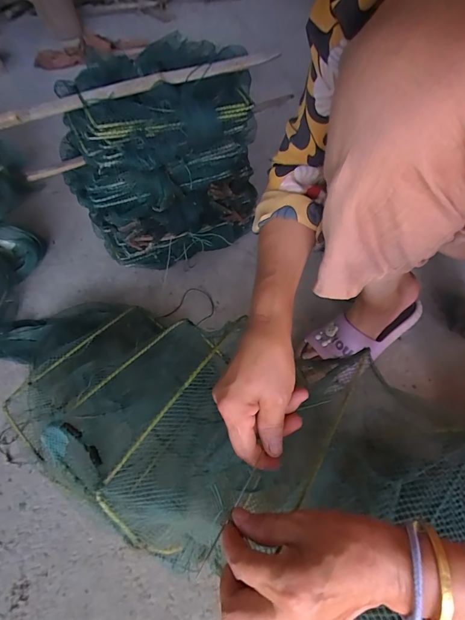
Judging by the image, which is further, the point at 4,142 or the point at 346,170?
the point at 4,142

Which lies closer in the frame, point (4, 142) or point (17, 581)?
point (17, 581)

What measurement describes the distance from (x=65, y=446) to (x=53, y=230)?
0.543m

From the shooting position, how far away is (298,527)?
24.0 cm

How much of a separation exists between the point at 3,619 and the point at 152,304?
1.570ft

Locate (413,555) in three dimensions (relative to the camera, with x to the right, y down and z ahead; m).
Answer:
(0.115, 0.157, 0.221)

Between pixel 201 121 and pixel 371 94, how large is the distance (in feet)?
1.380

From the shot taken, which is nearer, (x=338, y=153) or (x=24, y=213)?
(x=338, y=153)

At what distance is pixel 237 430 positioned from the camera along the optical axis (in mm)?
288

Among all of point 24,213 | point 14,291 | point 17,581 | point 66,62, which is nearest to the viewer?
point 17,581

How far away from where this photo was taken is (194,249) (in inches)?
28.95

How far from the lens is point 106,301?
0.656 metres

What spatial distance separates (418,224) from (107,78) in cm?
52.5

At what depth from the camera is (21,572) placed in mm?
435

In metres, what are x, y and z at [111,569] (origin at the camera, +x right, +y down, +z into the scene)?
(-0.152, 0.328, 0.438)

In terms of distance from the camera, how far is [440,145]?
0.608 feet

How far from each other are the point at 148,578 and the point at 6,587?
17.3 centimetres

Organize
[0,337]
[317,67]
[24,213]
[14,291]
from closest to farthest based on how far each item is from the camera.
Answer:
[317,67]
[0,337]
[14,291]
[24,213]

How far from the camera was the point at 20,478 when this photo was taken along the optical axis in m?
0.501

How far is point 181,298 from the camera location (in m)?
0.691

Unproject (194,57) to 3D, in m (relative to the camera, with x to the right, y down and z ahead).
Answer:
(-0.073, -0.483, 0.664)

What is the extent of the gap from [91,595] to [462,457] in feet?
1.517

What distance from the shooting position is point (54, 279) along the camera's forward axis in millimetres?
716
